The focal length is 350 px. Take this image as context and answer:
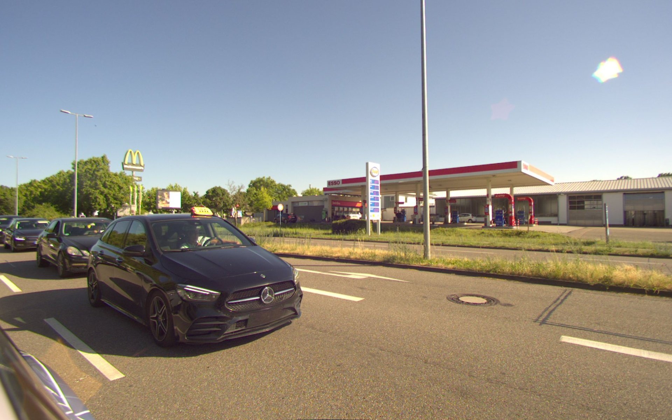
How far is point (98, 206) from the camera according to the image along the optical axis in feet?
262

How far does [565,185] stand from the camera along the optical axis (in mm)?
53624

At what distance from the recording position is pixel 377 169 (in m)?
32.0

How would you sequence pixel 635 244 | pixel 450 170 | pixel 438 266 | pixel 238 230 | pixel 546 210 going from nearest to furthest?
1. pixel 238 230
2. pixel 438 266
3. pixel 635 244
4. pixel 450 170
5. pixel 546 210

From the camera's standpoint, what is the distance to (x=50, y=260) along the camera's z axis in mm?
9619

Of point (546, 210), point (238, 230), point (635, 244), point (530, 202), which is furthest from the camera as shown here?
point (546, 210)

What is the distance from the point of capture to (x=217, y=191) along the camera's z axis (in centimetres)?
7201

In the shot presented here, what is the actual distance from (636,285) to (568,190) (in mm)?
50272

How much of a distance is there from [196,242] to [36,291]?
4057 millimetres

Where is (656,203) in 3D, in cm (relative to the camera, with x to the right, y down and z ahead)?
(3945, -67, 4235)

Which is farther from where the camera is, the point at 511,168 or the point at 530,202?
the point at 530,202

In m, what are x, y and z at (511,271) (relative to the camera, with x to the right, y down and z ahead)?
(4.14, 1.40, 7.99)

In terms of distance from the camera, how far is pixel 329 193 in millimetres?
54483

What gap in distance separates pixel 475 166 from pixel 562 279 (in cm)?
2826

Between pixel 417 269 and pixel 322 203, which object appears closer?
pixel 417 269

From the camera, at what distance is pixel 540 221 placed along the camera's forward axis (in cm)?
5003

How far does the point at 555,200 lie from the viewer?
49.0 m

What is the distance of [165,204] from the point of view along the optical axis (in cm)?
5391

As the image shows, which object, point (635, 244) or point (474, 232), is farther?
point (474, 232)

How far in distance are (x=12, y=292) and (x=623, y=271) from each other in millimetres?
12212

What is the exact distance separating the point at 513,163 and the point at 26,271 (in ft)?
109

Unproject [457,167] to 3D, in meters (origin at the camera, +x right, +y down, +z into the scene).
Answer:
(12.54, -3.94, 34.47)

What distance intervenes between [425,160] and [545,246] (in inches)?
536
